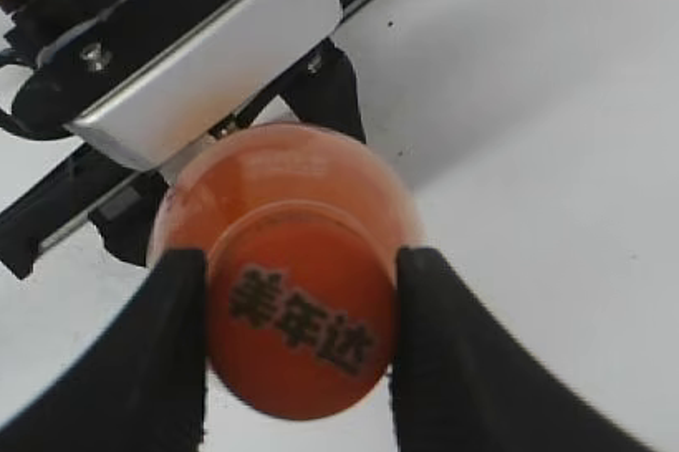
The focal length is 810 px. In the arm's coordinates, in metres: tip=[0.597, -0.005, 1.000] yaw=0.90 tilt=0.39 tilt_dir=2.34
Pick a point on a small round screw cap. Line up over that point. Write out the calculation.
Small round screw cap: at (300, 333)
Spot straight below the gripper: (304, 311)
Offset right in the picture ≈ -0.001 m
Offset up in the picture ≈ -0.001 m
Picture right, in the arm's axes = (cos(yaw), sin(yaw)) = (cos(0.90), sin(0.90)) = (0.622, 0.783)
Picture up, in the arm's axes = (-sin(yaw), cos(yaw)) = (-0.783, 0.622)
Move = offset right × picture right + offset up × picture up = -0.001 × (0.622, 0.783) + (-0.001) × (-0.783, 0.622) = (0.000, -0.001) m
New position = tip + move = (0.597, -0.005) + (0.000, -0.001) = (0.597, -0.006) m
Length of the move = √(0.000² + (-0.001)²) = 0.001 m
Lined up to begin with (within 0.02 m)? 0.001 < 0.02, so yes
